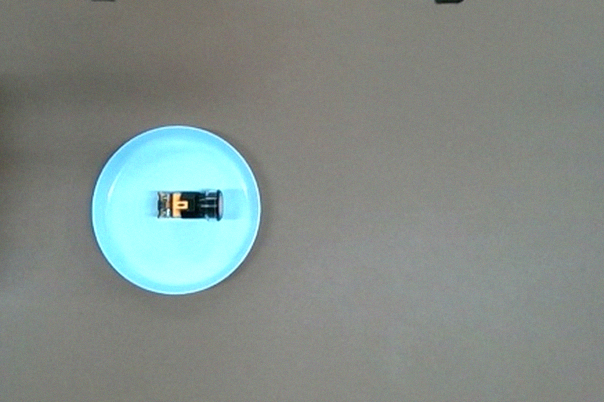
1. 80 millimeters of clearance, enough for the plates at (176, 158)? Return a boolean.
false
